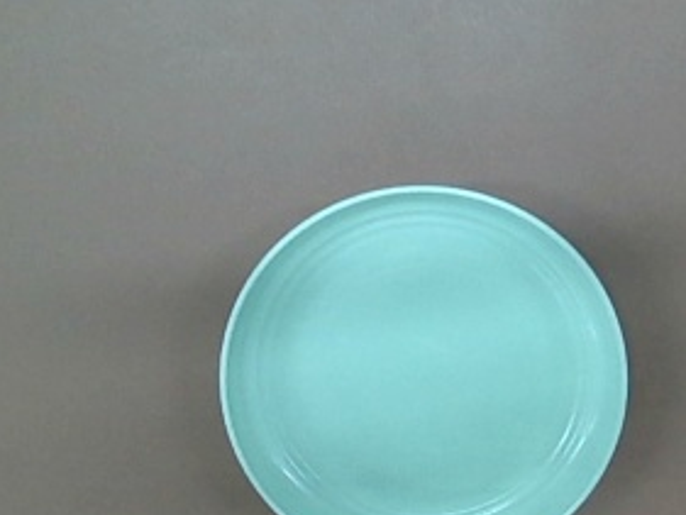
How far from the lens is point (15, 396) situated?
0.50 meters

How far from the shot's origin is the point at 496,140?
0.46m

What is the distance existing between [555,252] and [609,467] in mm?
125

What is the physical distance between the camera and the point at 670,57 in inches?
17.45

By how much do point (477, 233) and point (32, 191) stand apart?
8.40 inches

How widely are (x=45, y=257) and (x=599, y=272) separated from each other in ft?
0.89

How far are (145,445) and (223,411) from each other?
65 mm

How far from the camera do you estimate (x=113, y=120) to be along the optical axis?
1.552ft

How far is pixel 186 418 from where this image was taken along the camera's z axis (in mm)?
495

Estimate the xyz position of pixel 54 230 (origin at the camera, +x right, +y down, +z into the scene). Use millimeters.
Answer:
(-137, -11, 485)

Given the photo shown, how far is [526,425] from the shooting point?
1.551ft

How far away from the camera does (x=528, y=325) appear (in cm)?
46.5

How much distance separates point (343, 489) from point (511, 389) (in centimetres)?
10.2

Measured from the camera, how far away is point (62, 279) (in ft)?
1.60

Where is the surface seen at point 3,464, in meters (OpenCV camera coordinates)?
(-0.176, 0.110, 0.508)

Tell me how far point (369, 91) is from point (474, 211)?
74 mm

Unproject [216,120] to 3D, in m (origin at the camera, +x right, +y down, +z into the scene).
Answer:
(-0.058, -0.062, 0.469)

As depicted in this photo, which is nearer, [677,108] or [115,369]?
[677,108]

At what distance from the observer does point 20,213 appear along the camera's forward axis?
485 mm
